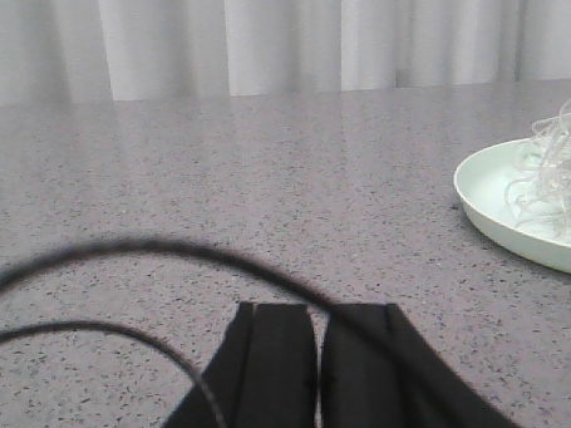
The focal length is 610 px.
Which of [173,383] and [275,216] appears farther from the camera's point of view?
[275,216]

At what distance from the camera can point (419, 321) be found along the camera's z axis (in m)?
0.269

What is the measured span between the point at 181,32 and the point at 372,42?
8.52 inches

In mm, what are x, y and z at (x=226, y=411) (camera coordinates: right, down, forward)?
(-8, 26, 84)

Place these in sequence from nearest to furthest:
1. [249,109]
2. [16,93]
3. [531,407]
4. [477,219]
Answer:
[531,407] → [477,219] → [249,109] → [16,93]

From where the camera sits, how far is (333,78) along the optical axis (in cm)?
70.9

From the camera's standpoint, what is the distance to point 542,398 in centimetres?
22.1

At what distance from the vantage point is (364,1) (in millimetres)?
657

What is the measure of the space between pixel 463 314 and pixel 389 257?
0.205 feet

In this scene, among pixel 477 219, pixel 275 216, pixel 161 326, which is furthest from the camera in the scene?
pixel 275 216

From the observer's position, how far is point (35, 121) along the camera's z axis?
0.654 metres

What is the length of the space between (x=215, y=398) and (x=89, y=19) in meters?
0.676

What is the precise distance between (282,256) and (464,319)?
108 millimetres

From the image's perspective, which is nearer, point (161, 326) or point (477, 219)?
point (161, 326)

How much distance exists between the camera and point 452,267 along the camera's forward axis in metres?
0.311

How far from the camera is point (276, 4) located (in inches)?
26.71

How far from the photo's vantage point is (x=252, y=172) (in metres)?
0.464

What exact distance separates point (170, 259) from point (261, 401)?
26.4cm

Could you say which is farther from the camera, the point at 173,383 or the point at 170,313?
the point at 170,313

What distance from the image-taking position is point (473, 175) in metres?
0.394

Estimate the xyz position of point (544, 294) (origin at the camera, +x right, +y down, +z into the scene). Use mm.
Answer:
(121, 38, 283)

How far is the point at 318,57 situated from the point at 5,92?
1.166 ft

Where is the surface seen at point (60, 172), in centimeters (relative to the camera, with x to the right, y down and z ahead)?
(-17.5, -3.3, 49.4)
